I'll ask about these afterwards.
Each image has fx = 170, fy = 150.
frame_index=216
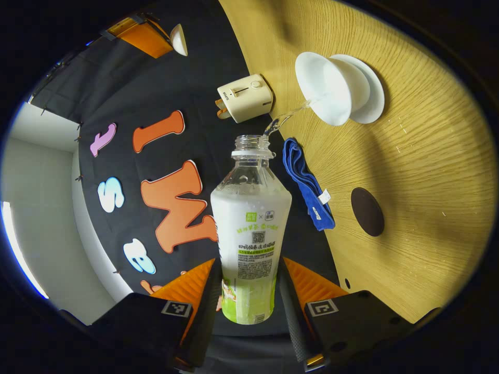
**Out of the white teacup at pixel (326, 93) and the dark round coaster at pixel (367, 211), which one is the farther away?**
the dark round coaster

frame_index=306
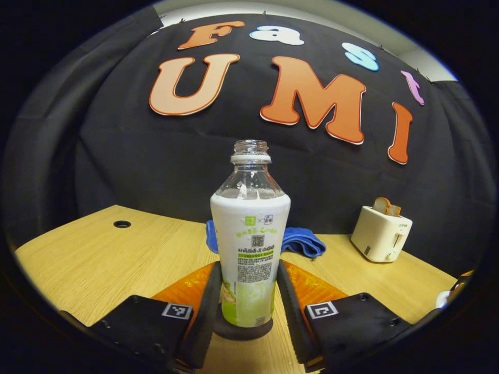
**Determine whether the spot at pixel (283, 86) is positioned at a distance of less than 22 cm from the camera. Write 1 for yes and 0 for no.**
0

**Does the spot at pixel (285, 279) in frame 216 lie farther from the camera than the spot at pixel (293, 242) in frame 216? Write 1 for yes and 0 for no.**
0

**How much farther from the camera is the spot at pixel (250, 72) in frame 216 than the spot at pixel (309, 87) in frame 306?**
6.7 cm

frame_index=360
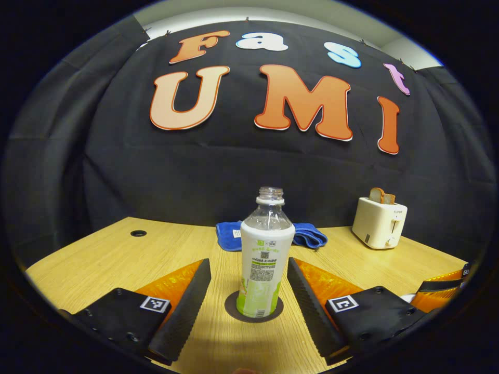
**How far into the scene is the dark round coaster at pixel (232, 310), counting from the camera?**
approximately 18.1 cm

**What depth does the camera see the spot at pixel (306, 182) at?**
approximately 54.7 cm

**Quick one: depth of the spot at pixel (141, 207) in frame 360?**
approximately 55.0 cm

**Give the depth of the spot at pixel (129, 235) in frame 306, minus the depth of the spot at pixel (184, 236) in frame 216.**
-30.0 cm

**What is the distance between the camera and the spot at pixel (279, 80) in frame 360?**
approximately 47.8 cm

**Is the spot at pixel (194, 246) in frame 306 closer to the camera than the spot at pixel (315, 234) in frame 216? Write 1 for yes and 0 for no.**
1

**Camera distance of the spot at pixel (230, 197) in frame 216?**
approximately 9.6 cm

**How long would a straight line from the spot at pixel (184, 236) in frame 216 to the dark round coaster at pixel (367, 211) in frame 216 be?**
approximately 65.3 cm

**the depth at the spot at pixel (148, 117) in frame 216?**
approximately 64.1 cm

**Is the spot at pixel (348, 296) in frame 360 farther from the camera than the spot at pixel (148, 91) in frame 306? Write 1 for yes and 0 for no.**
0

